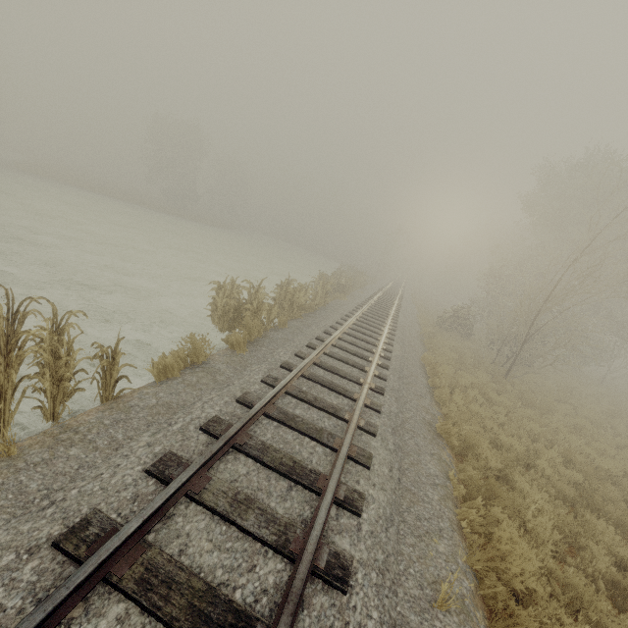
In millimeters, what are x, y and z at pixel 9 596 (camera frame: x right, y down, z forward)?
(-2229, 2064, 2297)

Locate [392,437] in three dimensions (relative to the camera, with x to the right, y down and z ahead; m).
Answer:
(1.56, 2.43, 6.20)

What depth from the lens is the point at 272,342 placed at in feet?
29.7

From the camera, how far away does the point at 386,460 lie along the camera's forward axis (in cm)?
537

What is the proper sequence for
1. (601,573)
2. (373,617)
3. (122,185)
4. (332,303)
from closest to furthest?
(373,617), (601,573), (332,303), (122,185)

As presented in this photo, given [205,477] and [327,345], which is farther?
[327,345]

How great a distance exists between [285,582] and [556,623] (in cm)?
384

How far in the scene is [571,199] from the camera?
73.0 ft

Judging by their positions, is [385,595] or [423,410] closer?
[385,595]

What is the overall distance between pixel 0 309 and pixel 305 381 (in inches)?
214

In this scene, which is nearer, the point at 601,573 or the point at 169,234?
the point at 601,573

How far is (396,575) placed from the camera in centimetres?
360

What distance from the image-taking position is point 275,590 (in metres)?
2.92

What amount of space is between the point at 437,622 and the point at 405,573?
0.49 m

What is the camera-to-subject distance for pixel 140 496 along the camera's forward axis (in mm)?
3332

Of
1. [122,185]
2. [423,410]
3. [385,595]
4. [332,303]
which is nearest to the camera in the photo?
[385,595]

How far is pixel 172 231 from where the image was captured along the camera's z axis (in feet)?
94.6
